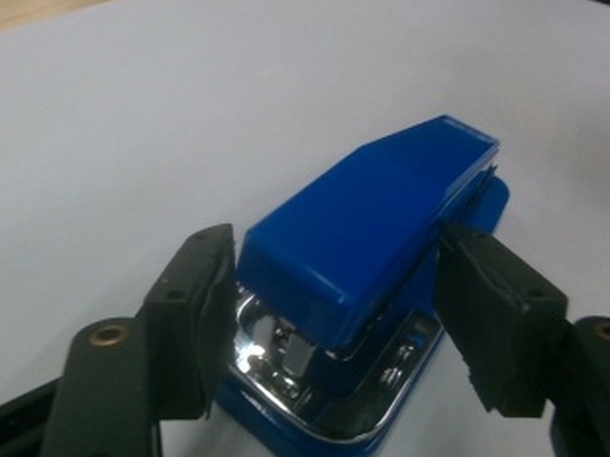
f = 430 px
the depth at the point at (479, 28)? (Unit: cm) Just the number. 30.8
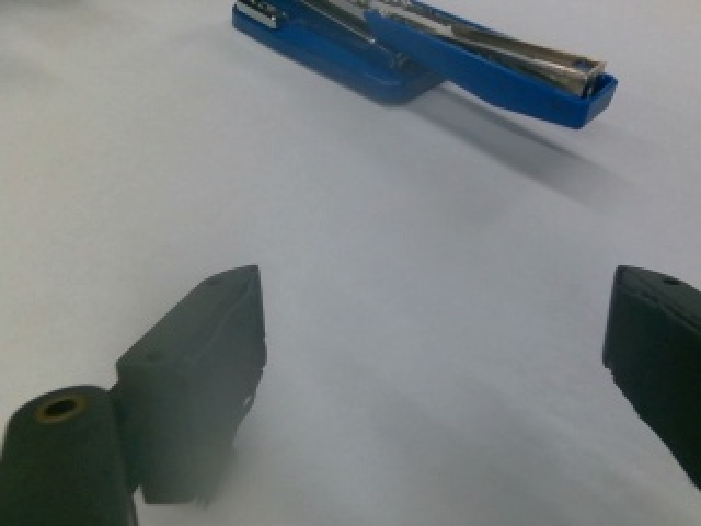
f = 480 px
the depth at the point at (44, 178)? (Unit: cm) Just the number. 20.5
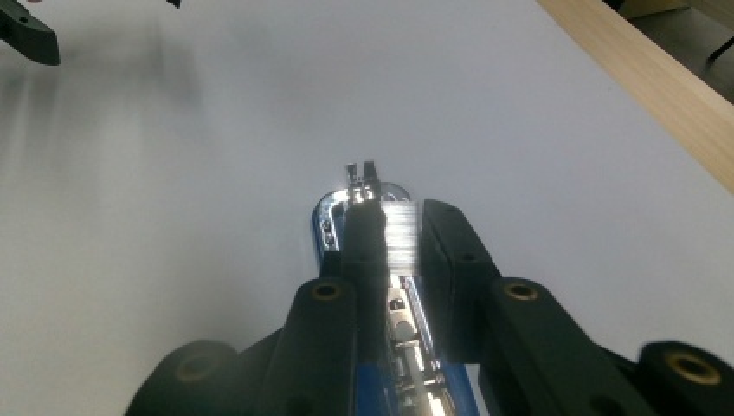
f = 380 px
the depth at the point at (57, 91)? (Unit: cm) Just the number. 28.6
